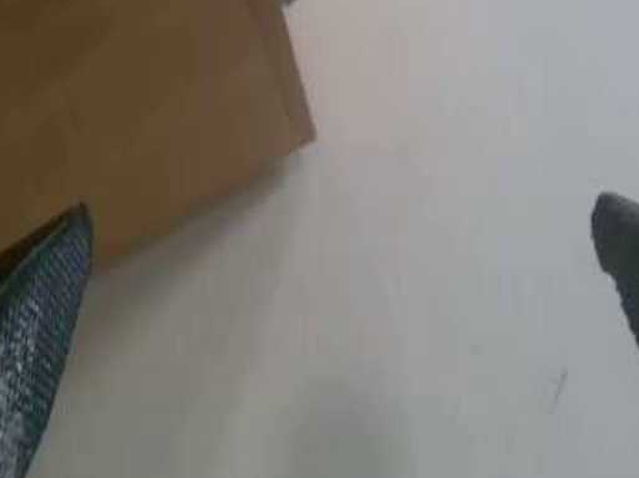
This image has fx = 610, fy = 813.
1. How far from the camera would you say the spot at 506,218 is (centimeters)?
41.0 centimeters
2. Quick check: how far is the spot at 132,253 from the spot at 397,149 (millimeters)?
201 millimeters
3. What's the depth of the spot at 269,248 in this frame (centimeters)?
42.9 centimeters
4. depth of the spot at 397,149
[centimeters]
42.6 centimeters
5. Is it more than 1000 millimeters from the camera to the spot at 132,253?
No
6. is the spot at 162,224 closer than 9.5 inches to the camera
No
